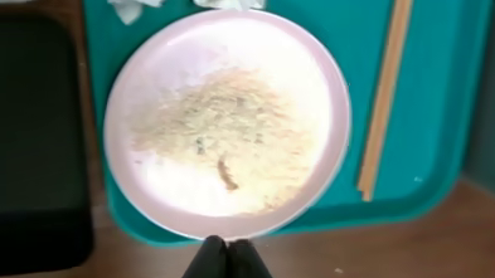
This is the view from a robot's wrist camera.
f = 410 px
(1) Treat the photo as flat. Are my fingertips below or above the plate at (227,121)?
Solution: below
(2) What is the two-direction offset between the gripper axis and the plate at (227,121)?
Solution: left by 0.1 cm / down by 7.3 cm
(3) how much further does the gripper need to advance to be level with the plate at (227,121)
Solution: 20.9 cm
